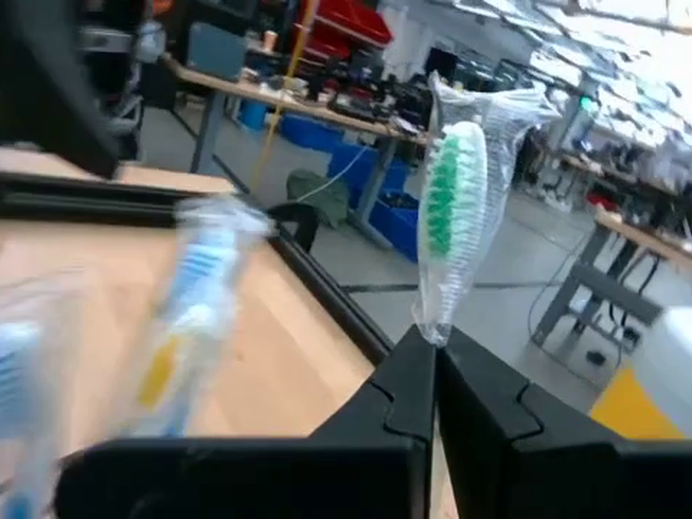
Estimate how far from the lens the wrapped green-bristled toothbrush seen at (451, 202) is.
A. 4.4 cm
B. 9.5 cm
B
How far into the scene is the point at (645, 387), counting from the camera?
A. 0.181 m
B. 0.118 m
A
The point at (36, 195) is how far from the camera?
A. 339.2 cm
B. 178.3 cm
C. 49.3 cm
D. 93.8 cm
C
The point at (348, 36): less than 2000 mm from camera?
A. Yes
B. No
B
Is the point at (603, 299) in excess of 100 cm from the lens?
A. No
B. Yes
B
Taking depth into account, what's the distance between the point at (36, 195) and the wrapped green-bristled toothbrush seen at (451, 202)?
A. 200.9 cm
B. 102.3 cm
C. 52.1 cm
C
